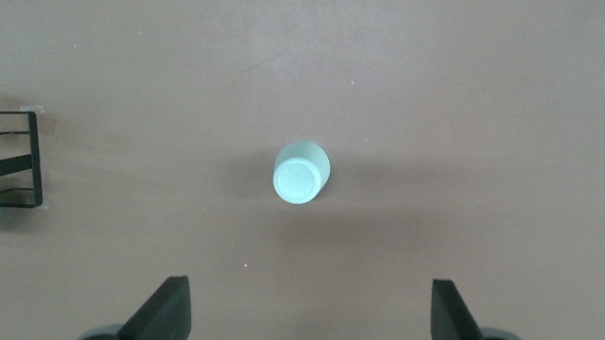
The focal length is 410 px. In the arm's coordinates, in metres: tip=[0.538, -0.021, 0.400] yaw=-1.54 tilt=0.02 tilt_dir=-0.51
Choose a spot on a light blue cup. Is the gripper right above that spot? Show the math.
Light blue cup: pixel (303, 164)
Going straight down, the gripper lands at: (328, 153)
Gap right in the picture ≈ -0.029 m
Gap up in the picture ≈ 0.000 m
Picture right, in the arm's axes = (cos(yaw), sin(yaw)) = (cos(-1.54), sin(-1.54)) = (0.031, -1.000)
Picture up, in the arm's axes = (-sin(yaw), cos(yaw)) = (1.000, 0.031)
Move = gap right × picture right + gap up × picture up = -0.029 × (0.031, -1.000) + 0.000 × (1.000, 0.031) = (-0.001, 0.029) m
Target = tip + move = (0.538, -0.021) + (-0.001, 0.029) = (0.537, 0.008) m
Length of the move = √((-0.001)² + 0.029²) = 0.029 m
Lined up (within 0.02 m)? 0.029 ≥ 0.02, so no
